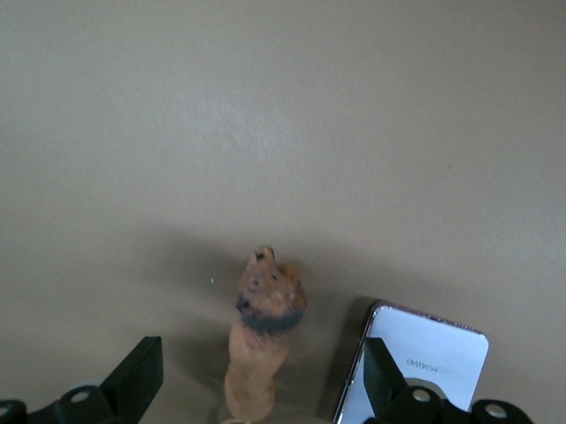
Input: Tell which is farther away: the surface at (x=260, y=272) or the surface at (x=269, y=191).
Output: the surface at (x=269, y=191)
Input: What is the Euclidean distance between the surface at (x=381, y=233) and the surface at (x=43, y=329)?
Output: about 8.6 in
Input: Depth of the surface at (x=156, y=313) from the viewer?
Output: about 8.4 in
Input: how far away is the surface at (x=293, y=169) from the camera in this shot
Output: about 8.3 in
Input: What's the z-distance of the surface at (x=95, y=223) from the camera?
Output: about 8.2 in
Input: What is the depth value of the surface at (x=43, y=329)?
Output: about 8.3 in
